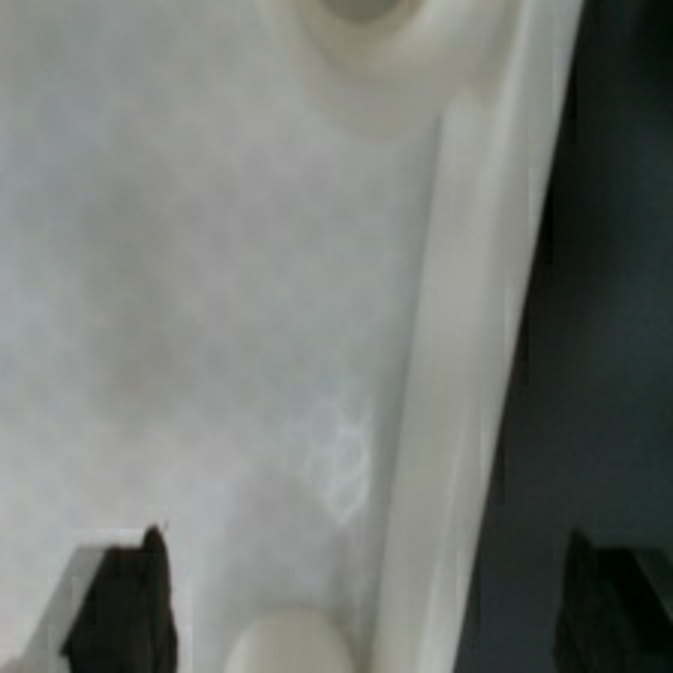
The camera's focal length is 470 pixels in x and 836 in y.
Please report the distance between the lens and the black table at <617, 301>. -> About 4.0 inches.
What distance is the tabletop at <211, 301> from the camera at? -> About 3.7 inches.
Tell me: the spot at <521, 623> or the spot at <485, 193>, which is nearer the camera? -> The spot at <485, 193>.
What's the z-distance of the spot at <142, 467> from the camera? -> About 4.1 inches.
